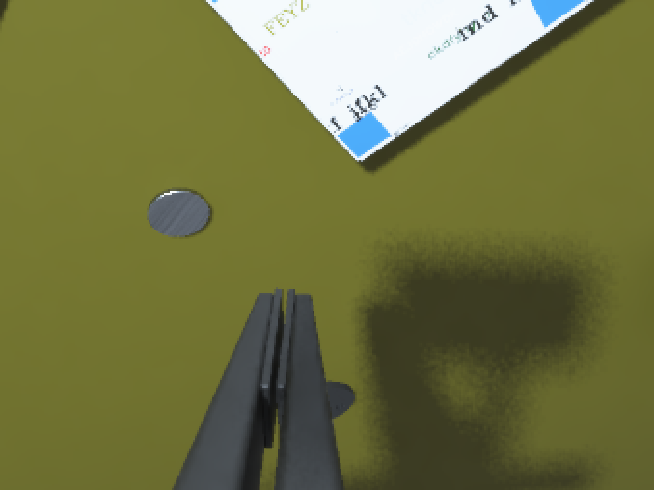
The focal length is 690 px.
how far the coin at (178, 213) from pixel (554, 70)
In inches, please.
Around 4.7 inches
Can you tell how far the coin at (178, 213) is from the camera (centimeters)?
Around 20.8 centimeters
